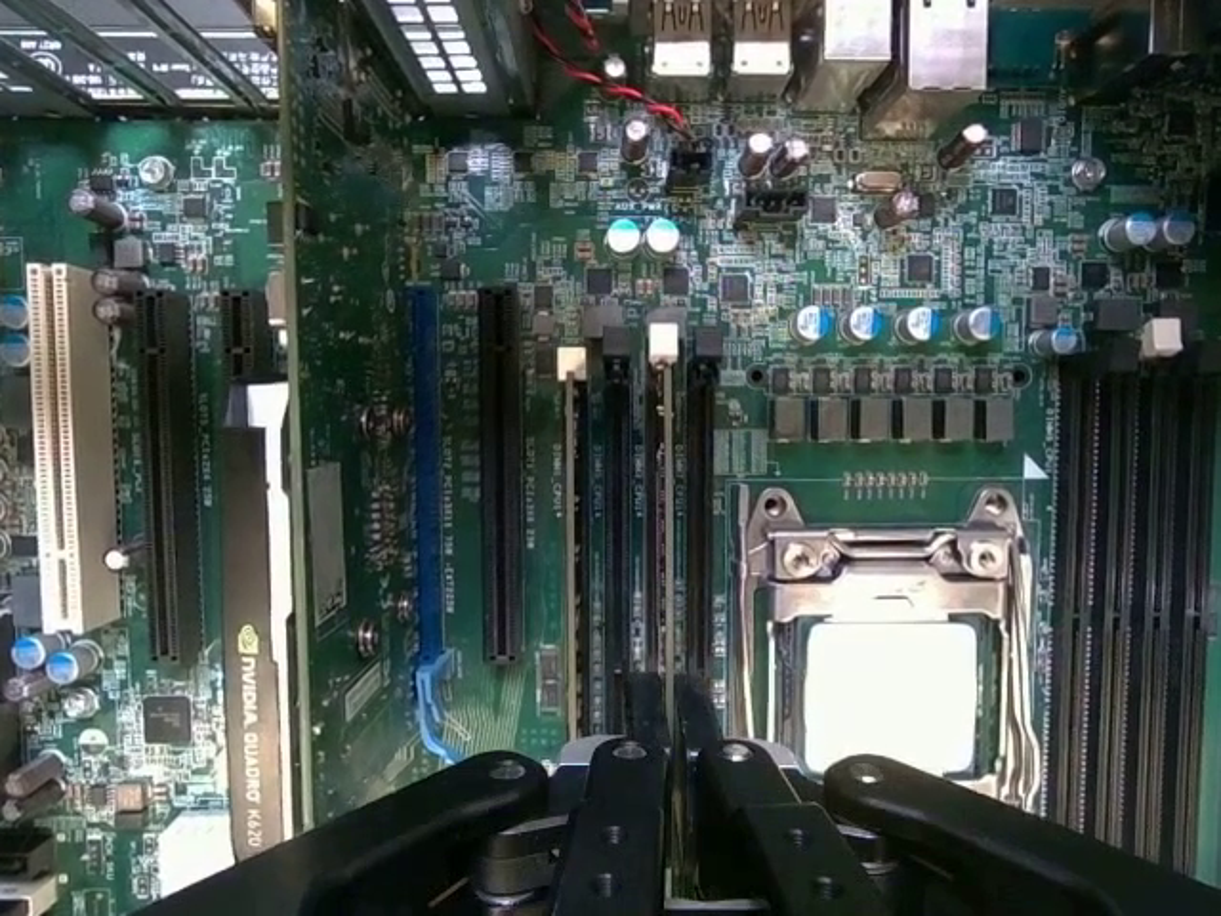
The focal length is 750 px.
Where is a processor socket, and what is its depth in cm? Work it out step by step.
Pixel: (888, 668)
Edge pixels: (768, 650), (1033, 647)
Size in pixels = sqrt((1033 - 768)**2 + (650 - 647)**2) = 265 px
Actual size ~ 6.7 cm
Distance = focal length * actual size / size in pixels = 750 * 6.7 / 265 = 19.0 cm
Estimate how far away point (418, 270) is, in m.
0.184
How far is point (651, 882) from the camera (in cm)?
7.6
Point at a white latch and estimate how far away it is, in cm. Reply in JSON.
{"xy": [662, 344], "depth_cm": 16.7}
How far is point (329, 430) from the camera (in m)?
0.127
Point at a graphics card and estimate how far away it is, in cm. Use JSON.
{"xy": [254, 632], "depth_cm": 11.9}
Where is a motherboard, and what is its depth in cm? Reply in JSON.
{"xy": [479, 212], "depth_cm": 18.4}
